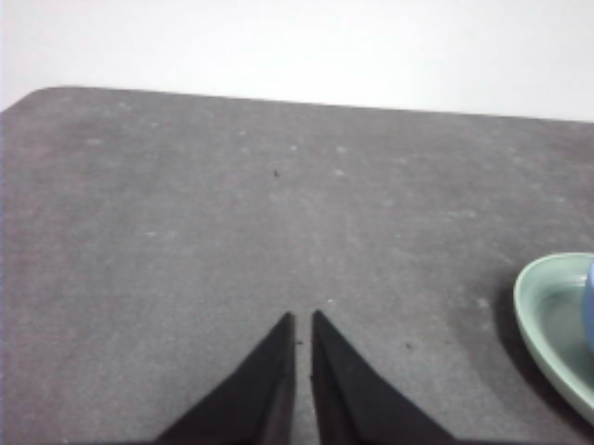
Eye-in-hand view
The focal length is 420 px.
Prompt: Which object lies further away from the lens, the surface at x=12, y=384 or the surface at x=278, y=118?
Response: The surface at x=278, y=118.

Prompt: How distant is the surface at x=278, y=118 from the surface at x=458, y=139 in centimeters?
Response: 27.5 centimeters.

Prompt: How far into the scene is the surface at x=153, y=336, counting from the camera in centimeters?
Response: 26.4 centimeters.

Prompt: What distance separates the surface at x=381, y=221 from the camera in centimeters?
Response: 41.1 centimeters.

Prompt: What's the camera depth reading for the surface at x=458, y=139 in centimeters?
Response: 63.9 centimeters.

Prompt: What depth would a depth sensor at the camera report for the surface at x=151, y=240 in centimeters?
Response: 34.5 centimeters.

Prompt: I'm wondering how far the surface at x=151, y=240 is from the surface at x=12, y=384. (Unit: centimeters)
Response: 14.3 centimeters.

